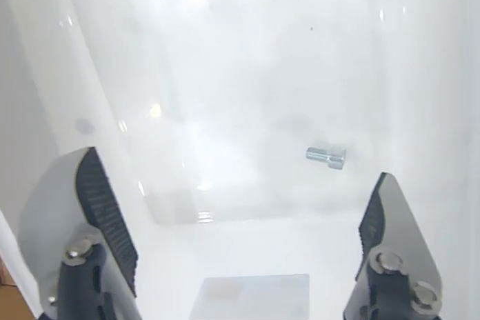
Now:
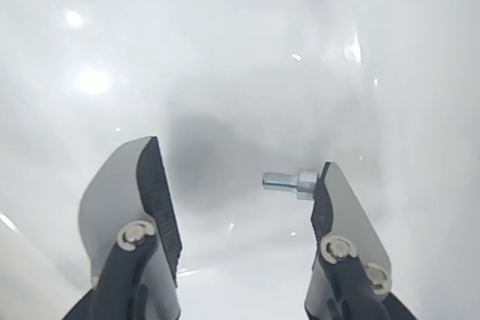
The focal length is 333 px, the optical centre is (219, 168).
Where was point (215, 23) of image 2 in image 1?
[285, 42]
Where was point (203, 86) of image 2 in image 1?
[271, 80]
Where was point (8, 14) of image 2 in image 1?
[168, 21]
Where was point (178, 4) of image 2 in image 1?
[266, 28]
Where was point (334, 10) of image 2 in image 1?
[358, 43]
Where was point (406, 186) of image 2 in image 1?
[401, 174]
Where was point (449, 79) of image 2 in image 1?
[432, 97]
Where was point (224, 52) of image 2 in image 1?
[288, 60]
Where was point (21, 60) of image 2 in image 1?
[167, 48]
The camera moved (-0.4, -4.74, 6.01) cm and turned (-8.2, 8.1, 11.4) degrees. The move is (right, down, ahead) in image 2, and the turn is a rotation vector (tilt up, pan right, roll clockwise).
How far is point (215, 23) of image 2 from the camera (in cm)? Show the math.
In image 1: (285, 42)
Lens distortion: small
With the camera's turn undone = (285, 42) rotated by (8.2, -8.1, -11.4) degrees = (208, -20)
Parallax in y = -20 - 23 = -43 px
Pixels from centre = -20 - 168 = -188 px
Depth = (focal length · move down - pixels from centre · move ahead) / parallax = (333 · (-4.74) - (-188) · 6.01) / (-43) = (-1578.42 - (-1129.88)) / (-43) = -448.54 / (-43) = 10.4 cm
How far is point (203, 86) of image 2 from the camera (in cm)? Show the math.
In image 1: (271, 80)
Lens distortion: small
With the camera's turn undone = (271, 80) rotated by (8.2, -8.1, -11.4) degrees = (201, 24)
Parallax in y = 24 - 86 = -62 px
Pixels from centre = 24 - 168 = -144 px
Depth = (focal length · move down - pixels from centre · move ahead) / parallax = (333 · (-4.74) - (-144) · 6.01) / (-62) = (-1578.42 - (-865.44)) / (-62) = -712.98 / (-62) = 11.5 cm
